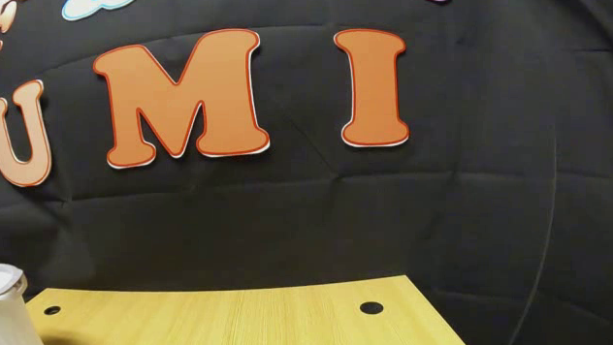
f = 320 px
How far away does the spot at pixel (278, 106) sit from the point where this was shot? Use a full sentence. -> The estimated depth of the spot at pixel (278, 106) from the camera is 58.1 cm.
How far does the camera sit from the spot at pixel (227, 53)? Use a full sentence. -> The z-distance from the camera to the spot at pixel (227, 53) is 54.2 cm.
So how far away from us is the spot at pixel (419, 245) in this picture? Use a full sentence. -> The camera is separated from the spot at pixel (419, 245) by 68.4 cm.
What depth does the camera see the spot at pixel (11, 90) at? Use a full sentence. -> The camera sees the spot at pixel (11, 90) at a depth of 44.7 cm.
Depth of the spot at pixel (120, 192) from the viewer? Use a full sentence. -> The picture puts the spot at pixel (120, 192) at a depth of 54.3 cm.
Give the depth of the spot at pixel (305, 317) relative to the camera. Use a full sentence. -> The spot at pixel (305, 317) is at a depth of 51.8 cm.
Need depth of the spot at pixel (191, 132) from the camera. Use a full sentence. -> In this image, the depth of the spot at pixel (191, 132) is roughly 55.0 cm.
